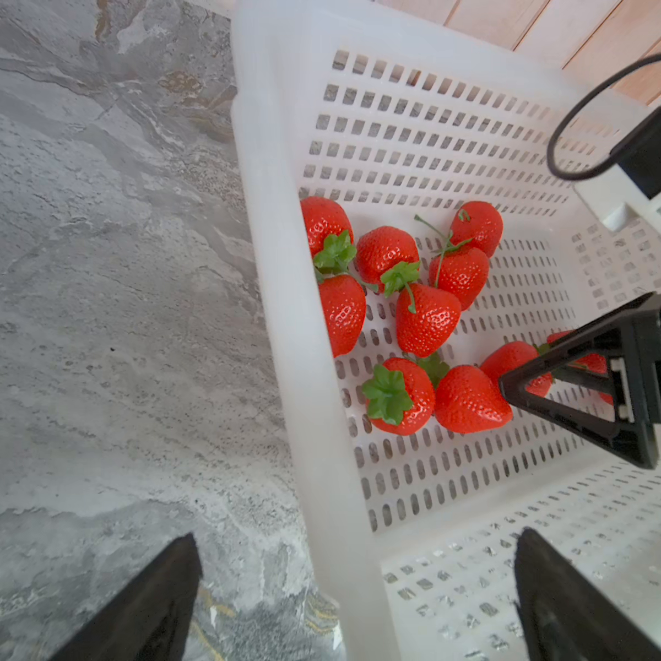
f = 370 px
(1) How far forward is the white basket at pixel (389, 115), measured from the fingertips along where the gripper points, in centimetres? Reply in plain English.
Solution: The approach depth from the fingertips to the white basket at pixel (389, 115) is about 15.8 cm.
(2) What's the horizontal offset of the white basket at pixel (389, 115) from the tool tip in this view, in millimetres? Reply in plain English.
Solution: Centering the tool tip on the white basket at pixel (389, 115) calls for a sideways translation of 17 mm right.
